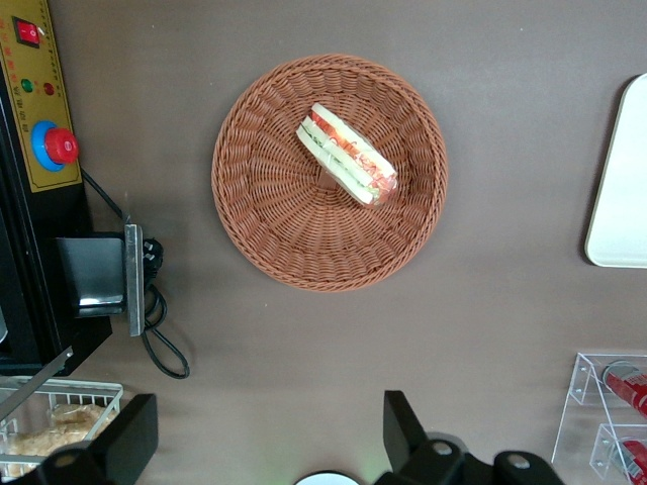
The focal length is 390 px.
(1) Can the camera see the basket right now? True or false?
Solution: True
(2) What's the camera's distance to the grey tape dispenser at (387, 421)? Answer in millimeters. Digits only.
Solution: Grey tape dispenser not found
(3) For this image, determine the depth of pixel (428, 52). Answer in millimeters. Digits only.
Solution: 496
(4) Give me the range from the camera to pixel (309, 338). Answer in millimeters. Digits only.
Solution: 610
